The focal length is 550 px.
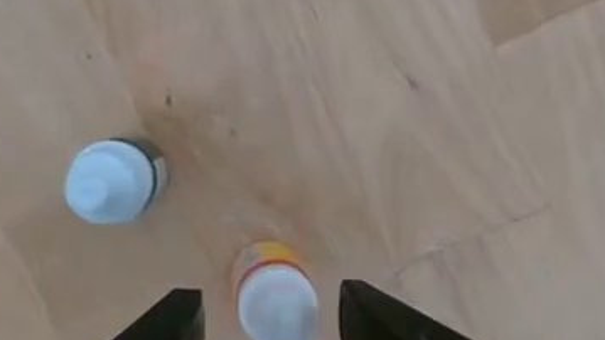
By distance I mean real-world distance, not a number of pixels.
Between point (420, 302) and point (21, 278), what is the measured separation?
0.110 meters

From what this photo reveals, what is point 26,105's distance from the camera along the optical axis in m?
0.134

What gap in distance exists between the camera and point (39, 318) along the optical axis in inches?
5.44

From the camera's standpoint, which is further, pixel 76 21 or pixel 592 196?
pixel 592 196

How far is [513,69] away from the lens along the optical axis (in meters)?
0.154

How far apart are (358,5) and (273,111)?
0.034 m

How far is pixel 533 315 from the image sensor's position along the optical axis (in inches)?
6.33

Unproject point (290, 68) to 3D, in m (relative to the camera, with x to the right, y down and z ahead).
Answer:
(-0.004, -0.026, 0.144)

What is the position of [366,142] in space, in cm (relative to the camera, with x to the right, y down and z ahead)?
(1.6, -0.7, 14.9)

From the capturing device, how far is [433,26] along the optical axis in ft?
0.490

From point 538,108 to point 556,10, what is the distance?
2.5 centimetres

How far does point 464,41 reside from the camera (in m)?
0.151

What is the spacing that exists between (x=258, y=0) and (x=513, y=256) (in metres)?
0.098

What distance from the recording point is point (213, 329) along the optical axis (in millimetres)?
146

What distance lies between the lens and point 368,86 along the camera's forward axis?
0.485ft

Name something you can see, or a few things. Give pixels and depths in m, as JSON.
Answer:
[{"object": "orange-banded bottle", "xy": [275, 302], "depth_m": 0.109}]
